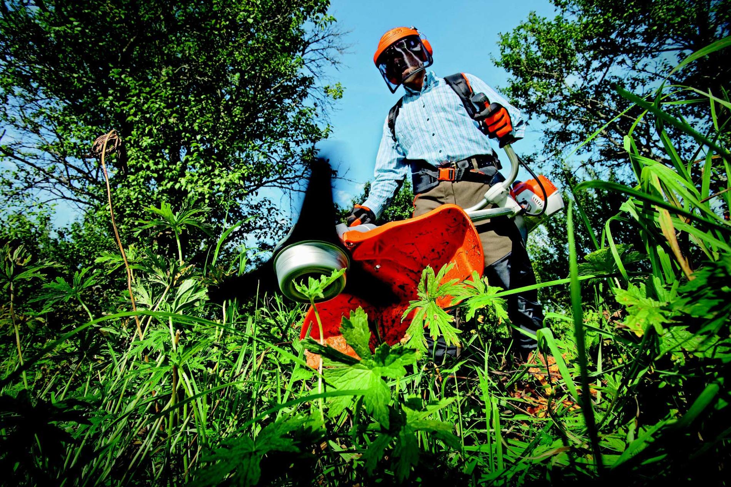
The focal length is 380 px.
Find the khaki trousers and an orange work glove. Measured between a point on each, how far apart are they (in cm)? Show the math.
Khaki trousers: at (496, 257), depth ≈ 167.7 cm
Orange work glove: at (499, 124), depth ≈ 159.4 cm
Gap across the image ≈ 56.5 cm
Depth gap = 167.7 - 159.4 = 8.3 cm
Total distance = √(gap across the image² + depth gap²) = √(56.5² + 8.3²) = 57.1 cm
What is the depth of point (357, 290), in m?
1.291
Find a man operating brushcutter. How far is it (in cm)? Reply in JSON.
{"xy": [450, 162], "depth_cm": 185.7}
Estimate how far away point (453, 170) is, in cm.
181.3
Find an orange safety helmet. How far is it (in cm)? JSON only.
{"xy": [414, 46], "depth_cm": 202.8}
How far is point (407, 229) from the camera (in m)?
1.232
